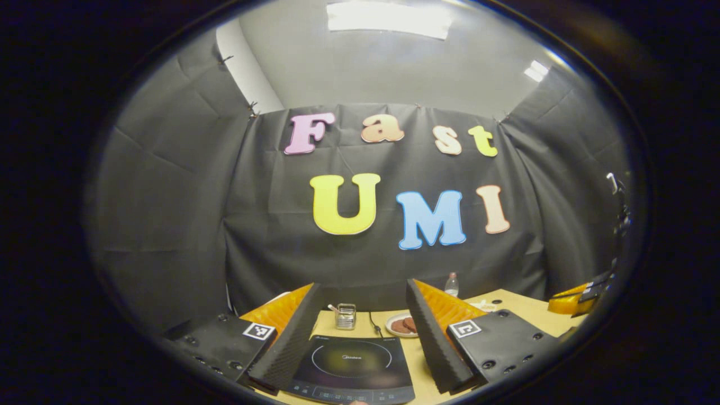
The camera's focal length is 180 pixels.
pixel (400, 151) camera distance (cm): 100.3
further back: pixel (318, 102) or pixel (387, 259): pixel (318, 102)
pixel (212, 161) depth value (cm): 74.8
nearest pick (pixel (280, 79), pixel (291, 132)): pixel (291, 132)
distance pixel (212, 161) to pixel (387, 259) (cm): 113.4
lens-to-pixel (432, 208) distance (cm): 86.1
